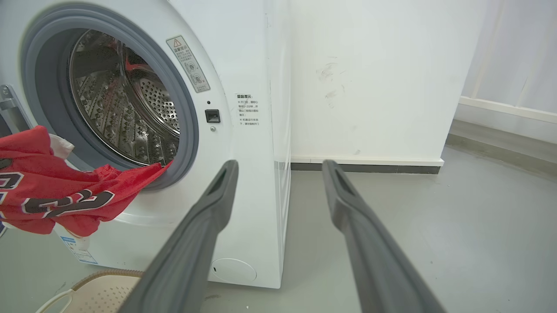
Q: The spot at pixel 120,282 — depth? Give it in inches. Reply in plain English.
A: Close to 18.4 in.
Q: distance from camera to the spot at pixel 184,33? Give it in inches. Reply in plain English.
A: About 11.3 in.
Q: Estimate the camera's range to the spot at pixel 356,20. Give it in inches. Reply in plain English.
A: 28.9 in or so.
